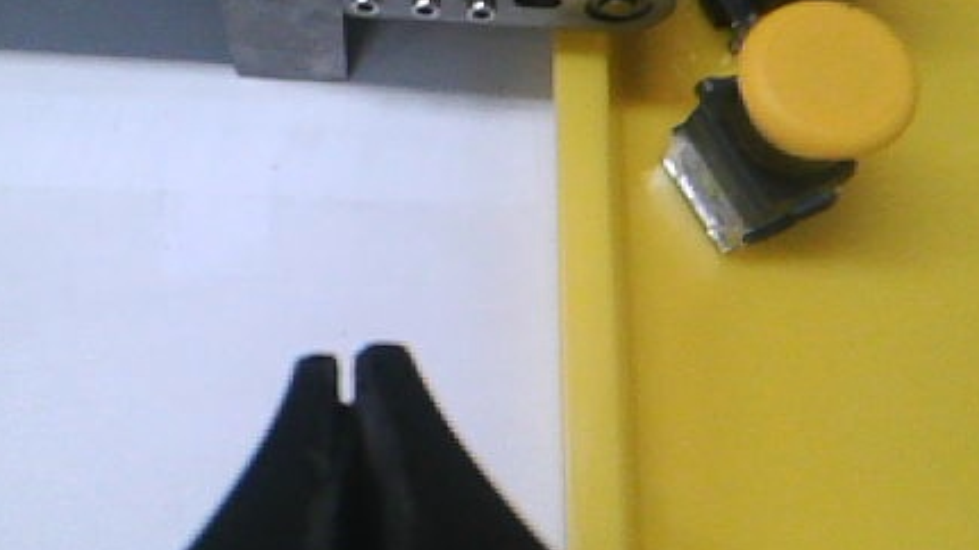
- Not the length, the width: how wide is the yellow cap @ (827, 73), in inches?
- approximately 1.4in
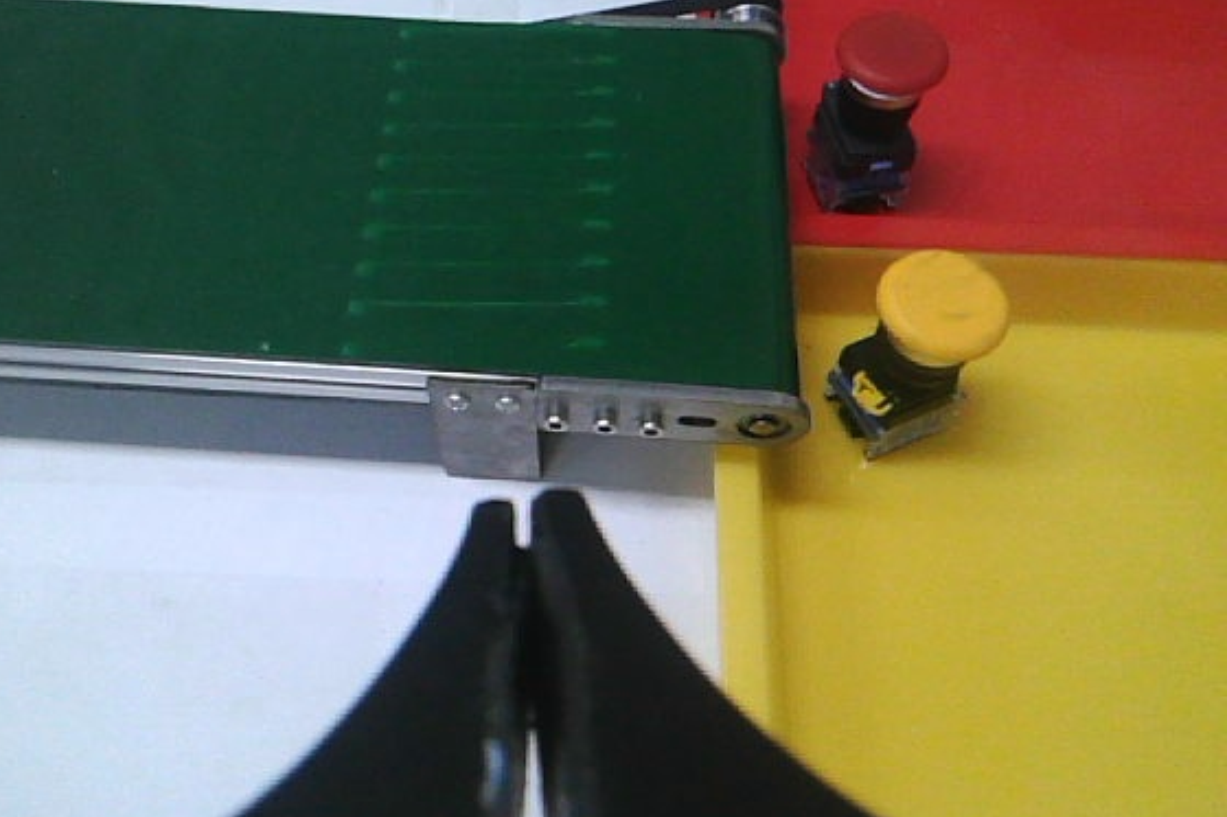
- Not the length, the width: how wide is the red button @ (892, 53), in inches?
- approximately 1.5in
